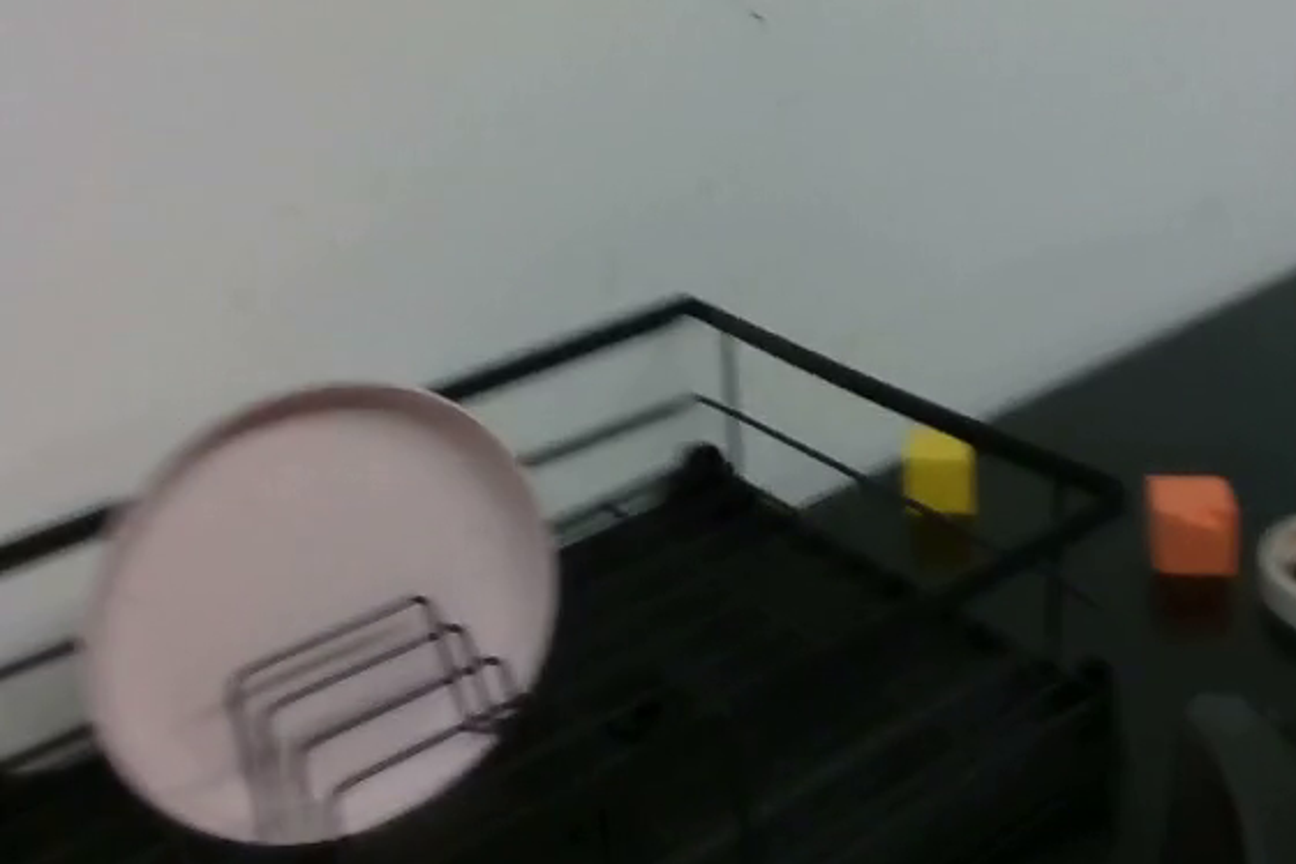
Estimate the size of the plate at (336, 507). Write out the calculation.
True size ≈ 19.9 cm
Edge pixels: (141, 794), (495, 439)
Size in pixels = √((495 − 141)² + (794 − 439)²) = 501 px
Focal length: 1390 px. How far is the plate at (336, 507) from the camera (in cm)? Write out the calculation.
Depth = focal length × true size ÷ size in pixels = 1390 × 19.9 ÷ 501 = 55.2 cm
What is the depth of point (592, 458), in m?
0.794
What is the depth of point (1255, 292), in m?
1.074
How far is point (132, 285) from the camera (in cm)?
60.8
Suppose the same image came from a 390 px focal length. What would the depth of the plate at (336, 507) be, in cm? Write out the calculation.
Depth = focal length × true size ÷ size in pixels = 390 × 19.9 ÷ 501 = 15.5 cm
